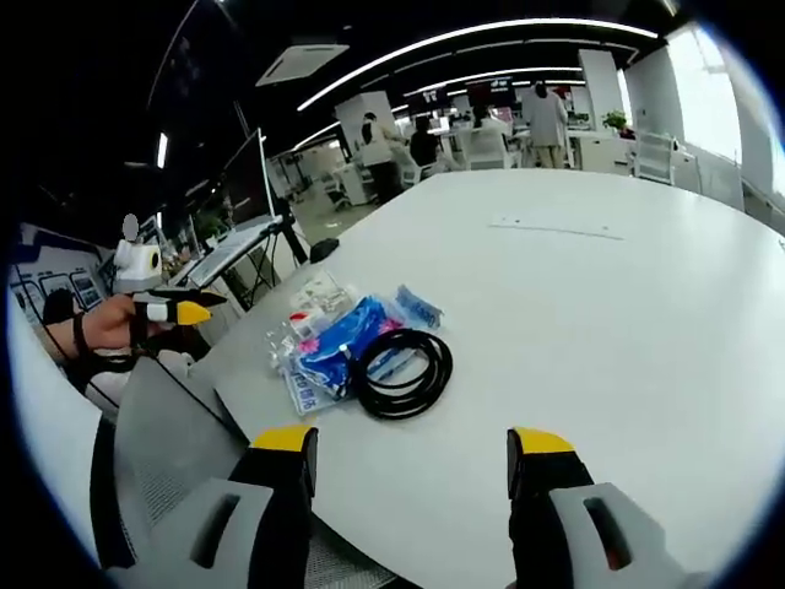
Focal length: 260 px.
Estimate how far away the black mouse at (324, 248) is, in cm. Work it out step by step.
Real size ≈ 8.1 cm
Opposite edges: (310, 255), (338, 242)
Size in pixels = sqrt((338 - 310)^2 + (255 - 242)^2) = 31 px
Depth = focal length * real size / size in pixels = 260 * 8.1 / 31 = 67.9 cm
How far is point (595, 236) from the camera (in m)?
0.385
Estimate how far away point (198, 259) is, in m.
1.062
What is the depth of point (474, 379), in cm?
25.3
